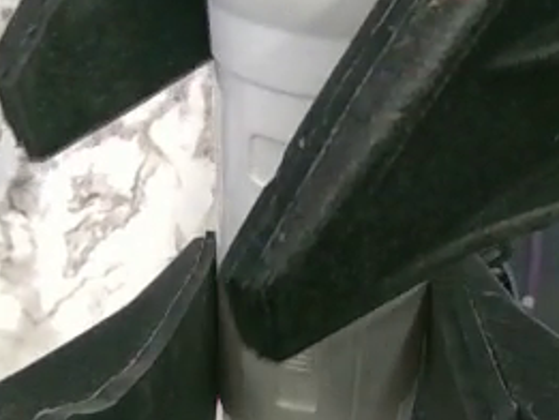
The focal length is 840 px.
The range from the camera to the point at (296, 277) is 8.2cm.
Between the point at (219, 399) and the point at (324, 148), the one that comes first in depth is the point at (324, 148).
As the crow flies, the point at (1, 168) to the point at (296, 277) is 45.2cm.
